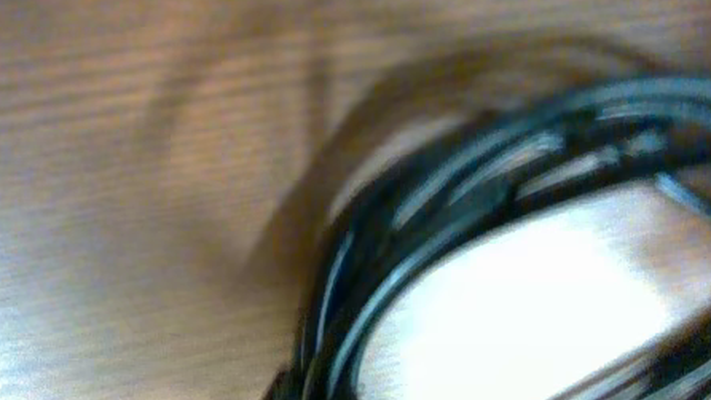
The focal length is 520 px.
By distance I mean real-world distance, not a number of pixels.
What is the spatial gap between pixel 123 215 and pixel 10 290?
0.023m

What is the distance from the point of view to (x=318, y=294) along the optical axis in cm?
9.3

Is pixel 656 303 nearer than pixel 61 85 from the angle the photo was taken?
No

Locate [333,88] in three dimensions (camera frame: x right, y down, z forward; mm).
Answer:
(-4, -19, 88)

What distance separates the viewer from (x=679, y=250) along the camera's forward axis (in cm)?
11.9

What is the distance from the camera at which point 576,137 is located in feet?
0.318

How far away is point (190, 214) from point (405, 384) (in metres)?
0.059

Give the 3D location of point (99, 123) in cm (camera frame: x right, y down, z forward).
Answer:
(-4.1, -1.2, 8.0)

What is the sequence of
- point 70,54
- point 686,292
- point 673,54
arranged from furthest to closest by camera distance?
point 686,292
point 673,54
point 70,54

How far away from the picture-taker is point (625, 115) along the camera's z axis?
97 millimetres

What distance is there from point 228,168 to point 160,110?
1.4cm

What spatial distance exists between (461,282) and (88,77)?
0.255ft

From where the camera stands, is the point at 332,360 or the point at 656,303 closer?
the point at 332,360

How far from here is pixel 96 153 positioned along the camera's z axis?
8.1 cm

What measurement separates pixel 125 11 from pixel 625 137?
8.8 centimetres

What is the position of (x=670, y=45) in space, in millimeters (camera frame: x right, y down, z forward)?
(60, -29, 102)

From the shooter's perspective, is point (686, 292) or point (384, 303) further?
point (686, 292)

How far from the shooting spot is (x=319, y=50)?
0.085 m

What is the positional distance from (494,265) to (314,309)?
0.128 feet

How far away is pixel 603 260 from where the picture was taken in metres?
0.114

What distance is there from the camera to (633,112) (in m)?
0.097

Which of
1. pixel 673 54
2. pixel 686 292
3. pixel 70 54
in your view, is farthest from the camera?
pixel 686 292

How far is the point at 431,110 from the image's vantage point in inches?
3.68
